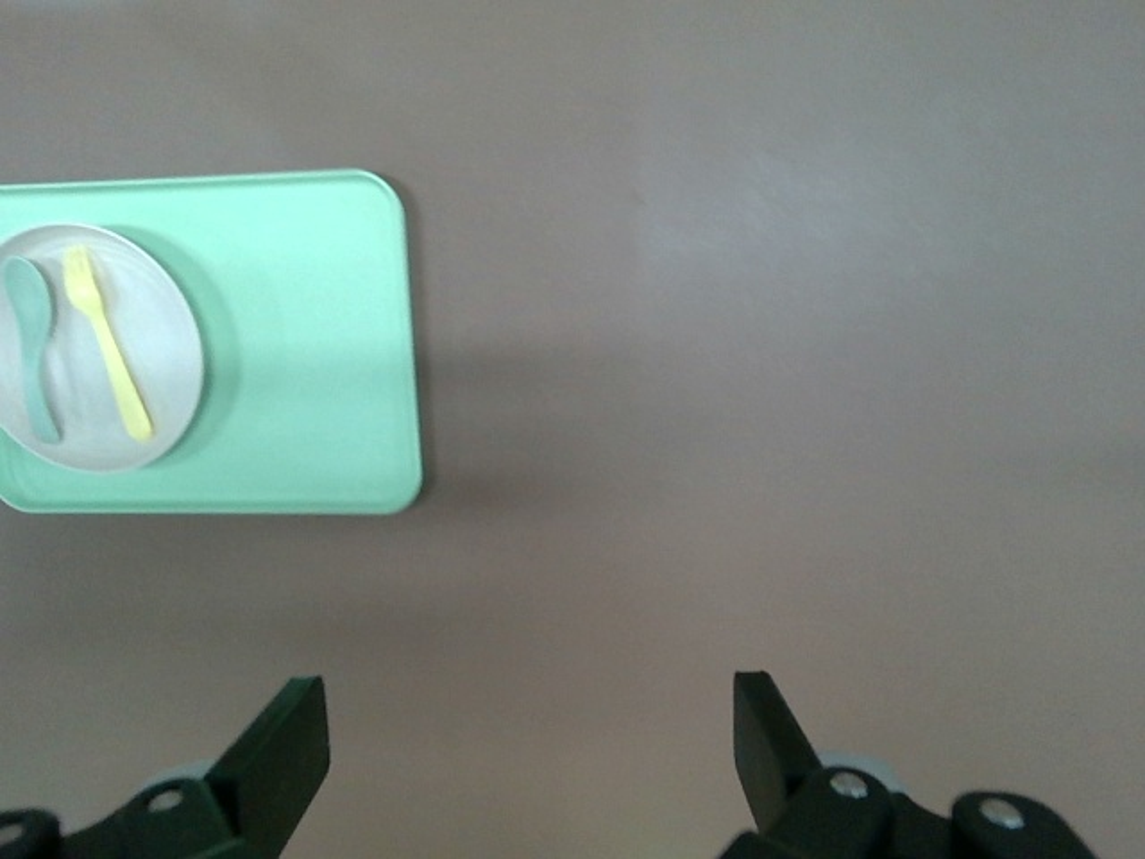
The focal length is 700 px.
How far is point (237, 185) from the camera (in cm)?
52.5
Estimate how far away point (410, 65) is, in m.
0.50
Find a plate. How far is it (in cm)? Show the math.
Location: (170, 342)
Edge pixels: (101, 229), (101, 471)
Span in the image = 471 - 229 = 242 px
Physical span ≈ 19.8 cm
Depth = focal length · physical span / span in the image = 700 · 19.8 / 242 = 57.3 cm
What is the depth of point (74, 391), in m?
0.57
